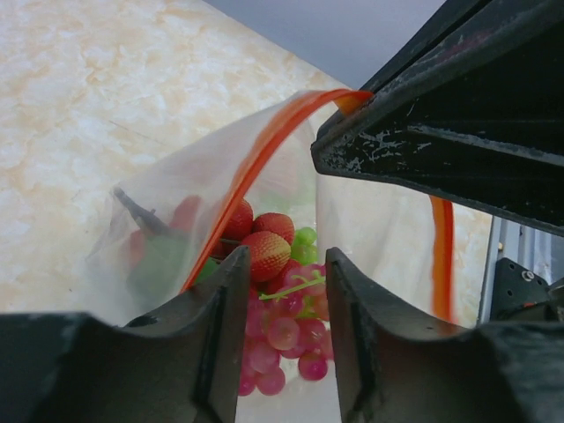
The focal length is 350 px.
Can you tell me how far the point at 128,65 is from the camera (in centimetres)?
42.3

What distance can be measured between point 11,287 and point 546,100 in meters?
0.354

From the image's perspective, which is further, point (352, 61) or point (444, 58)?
point (352, 61)

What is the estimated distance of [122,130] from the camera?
1.232 ft

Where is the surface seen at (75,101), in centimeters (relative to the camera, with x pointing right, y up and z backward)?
(-23.3, 12.2, -37.6)

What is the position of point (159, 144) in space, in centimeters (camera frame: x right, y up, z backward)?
(-14.1, 7.4, -38.1)

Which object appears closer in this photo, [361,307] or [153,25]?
[361,307]

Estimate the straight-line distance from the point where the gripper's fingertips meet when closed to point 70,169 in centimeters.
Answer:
29.1

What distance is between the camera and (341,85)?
52.8cm

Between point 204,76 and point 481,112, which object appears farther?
point 204,76

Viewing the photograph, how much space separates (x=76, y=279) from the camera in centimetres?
29.1

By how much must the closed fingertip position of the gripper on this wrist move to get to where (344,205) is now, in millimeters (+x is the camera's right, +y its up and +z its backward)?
(68, 27, -265)

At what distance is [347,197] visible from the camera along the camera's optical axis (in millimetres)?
421

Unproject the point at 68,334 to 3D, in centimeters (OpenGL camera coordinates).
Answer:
(-2.1, -1.2, -3.3)

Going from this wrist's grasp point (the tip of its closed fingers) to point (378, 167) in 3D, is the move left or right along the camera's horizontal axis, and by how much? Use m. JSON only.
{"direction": "right", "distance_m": 0.027}

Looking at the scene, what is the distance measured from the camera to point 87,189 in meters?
0.332

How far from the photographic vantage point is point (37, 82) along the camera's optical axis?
37.4cm

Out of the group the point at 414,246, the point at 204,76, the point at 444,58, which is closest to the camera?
the point at 444,58

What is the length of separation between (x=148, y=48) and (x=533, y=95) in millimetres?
480

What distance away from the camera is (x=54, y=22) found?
0.423m

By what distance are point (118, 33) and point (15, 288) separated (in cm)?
34.0

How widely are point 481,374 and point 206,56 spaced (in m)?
0.511

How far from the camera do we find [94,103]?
0.382 meters

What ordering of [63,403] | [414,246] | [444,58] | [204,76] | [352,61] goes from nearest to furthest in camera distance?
[63,403]
[444,58]
[414,246]
[204,76]
[352,61]

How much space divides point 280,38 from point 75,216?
1.443ft

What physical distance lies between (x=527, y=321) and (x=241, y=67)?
0.461 metres

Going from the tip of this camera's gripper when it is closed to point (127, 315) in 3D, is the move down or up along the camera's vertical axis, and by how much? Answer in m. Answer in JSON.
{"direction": "down", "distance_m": 0.068}
